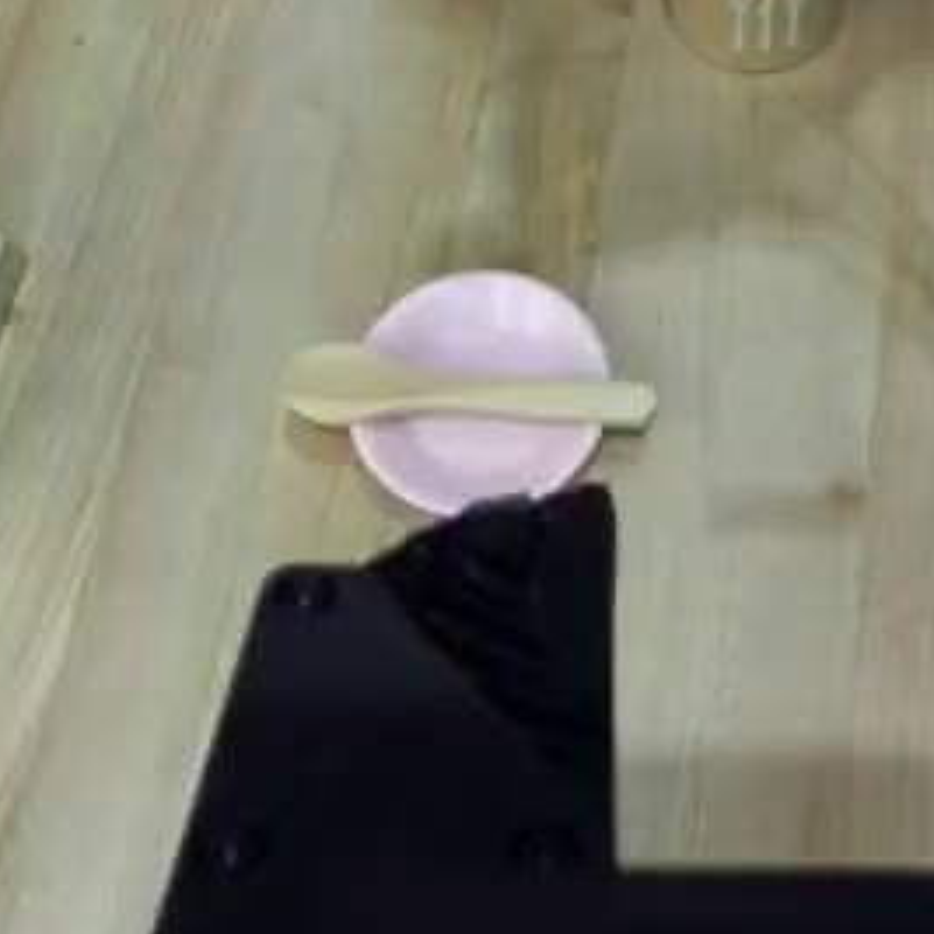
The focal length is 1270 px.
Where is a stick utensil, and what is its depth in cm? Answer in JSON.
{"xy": [470, 397], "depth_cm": 37.9}
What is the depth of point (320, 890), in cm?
10.3
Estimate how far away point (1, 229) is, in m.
0.425
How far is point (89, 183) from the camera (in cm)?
42.9
